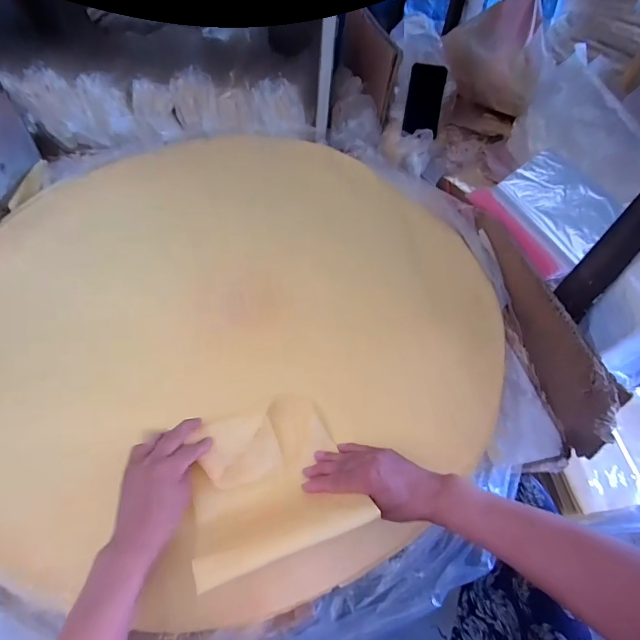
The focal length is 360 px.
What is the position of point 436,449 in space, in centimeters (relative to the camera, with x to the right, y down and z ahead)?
(16.7, 18.5, 51.7)

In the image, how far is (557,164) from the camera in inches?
24.78

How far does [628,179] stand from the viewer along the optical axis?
22.51 inches

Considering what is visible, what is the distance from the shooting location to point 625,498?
66.3 centimetres

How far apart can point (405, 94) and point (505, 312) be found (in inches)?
22.02

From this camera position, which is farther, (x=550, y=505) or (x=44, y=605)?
(x=550, y=505)

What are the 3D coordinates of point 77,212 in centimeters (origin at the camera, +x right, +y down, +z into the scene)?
(-42.3, -18.8, 63.4)

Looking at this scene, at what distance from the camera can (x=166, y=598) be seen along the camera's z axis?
37.4 cm

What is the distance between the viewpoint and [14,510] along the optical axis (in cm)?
40.1

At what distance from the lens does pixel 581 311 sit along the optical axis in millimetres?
505

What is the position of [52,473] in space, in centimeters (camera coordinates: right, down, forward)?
(-32.4, 18.6, 43.9)

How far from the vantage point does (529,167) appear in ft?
2.133

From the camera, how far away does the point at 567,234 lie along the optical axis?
1.963 feet

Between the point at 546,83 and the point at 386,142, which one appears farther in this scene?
the point at 386,142

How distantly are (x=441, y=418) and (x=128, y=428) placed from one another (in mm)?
457

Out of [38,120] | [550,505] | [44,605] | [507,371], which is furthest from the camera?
[38,120]

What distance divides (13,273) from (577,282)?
2.679 feet

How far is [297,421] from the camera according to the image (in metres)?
0.478

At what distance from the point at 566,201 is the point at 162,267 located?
0.686 meters

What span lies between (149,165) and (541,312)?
0.733 metres

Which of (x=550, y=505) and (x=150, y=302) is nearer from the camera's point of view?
(x=550, y=505)

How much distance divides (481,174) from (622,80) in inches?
26.47

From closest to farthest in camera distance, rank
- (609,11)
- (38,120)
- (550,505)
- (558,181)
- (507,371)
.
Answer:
(550,505), (507,371), (558,181), (38,120), (609,11)
